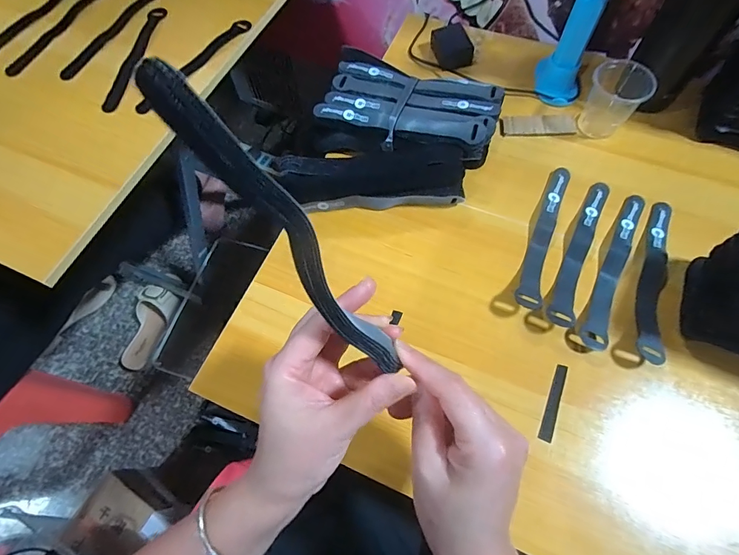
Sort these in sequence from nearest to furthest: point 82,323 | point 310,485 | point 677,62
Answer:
point 310,485 < point 677,62 < point 82,323

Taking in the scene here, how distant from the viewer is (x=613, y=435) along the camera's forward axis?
0.353 m

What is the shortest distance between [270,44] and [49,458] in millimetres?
1148

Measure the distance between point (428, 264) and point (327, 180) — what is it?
0.148 m

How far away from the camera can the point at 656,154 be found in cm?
51.7

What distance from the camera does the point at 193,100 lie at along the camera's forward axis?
5.71 inches

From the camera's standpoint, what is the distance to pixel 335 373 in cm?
26.7

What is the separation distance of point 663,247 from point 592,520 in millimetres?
283

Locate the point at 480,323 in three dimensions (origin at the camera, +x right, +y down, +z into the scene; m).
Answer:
(0.111, 0.046, 0.398)

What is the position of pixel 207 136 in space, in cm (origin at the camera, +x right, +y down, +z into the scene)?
(-6.2, -5.4, 15.3)

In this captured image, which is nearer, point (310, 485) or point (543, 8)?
point (310, 485)

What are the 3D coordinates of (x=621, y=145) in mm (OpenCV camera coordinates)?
(329, -173, 521)

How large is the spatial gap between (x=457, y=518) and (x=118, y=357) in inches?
37.78

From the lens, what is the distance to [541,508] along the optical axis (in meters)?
0.335

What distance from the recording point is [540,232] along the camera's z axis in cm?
43.9

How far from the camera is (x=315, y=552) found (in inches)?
14.76

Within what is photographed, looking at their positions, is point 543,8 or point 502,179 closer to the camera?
point 502,179

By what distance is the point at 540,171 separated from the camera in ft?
1.598

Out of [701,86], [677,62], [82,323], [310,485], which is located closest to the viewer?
[310,485]

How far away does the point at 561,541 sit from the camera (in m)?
0.326

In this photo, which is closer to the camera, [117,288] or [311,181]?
[311,181]

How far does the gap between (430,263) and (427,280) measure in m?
0.020

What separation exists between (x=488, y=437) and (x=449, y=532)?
5.7 centimetres
